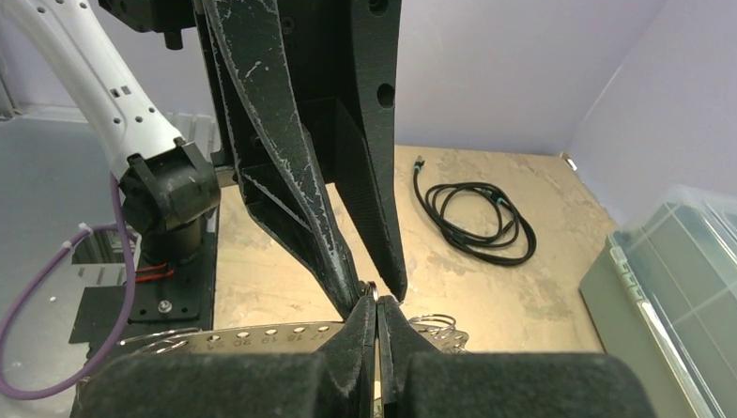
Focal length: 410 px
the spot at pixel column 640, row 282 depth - 482 mm
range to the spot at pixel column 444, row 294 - 550 mm
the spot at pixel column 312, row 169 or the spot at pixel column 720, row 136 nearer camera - The spot at pixel column 312, row 169
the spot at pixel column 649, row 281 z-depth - 473 mm
